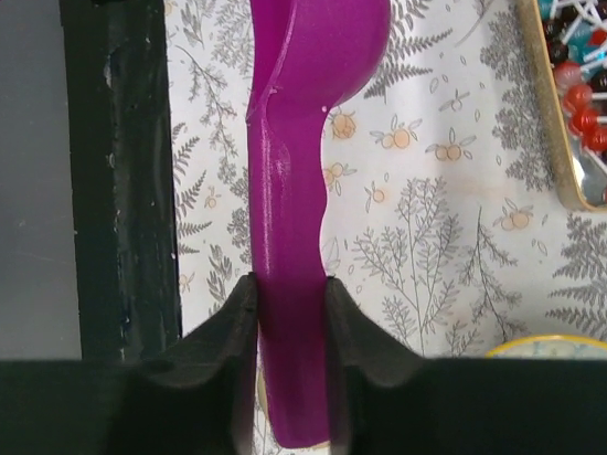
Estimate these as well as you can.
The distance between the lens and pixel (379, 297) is 31 cm.
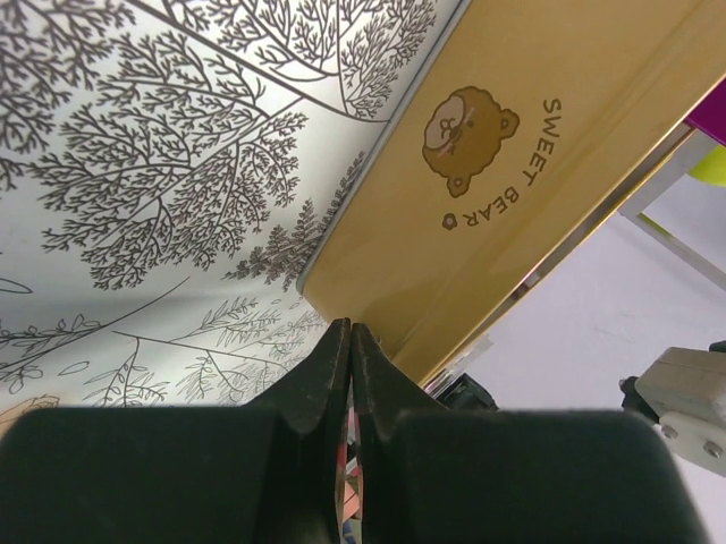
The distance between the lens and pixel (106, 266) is 9 cm.
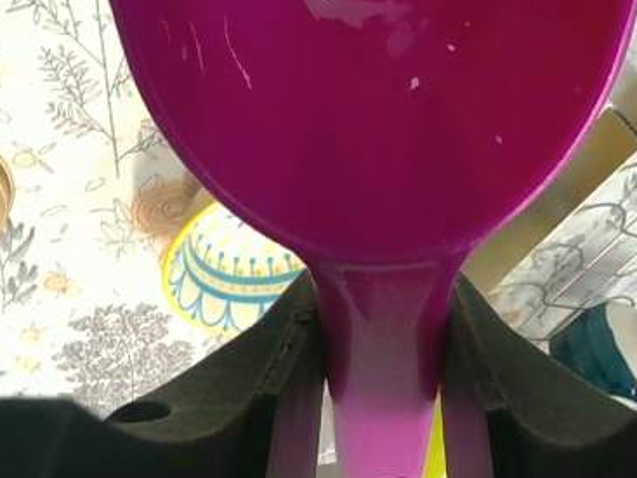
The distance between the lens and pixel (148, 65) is 8 cm.
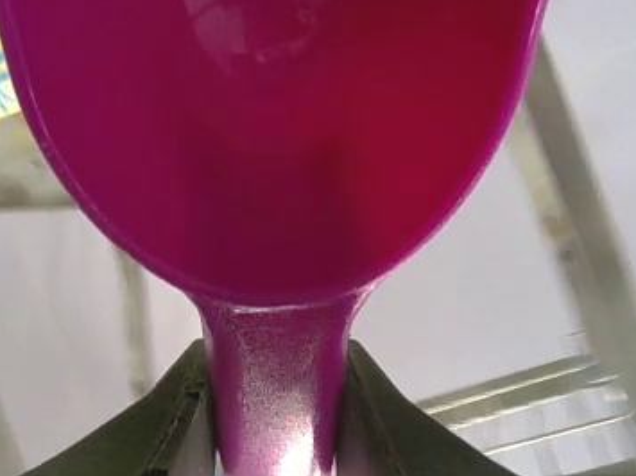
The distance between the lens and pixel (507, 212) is 68 cm.
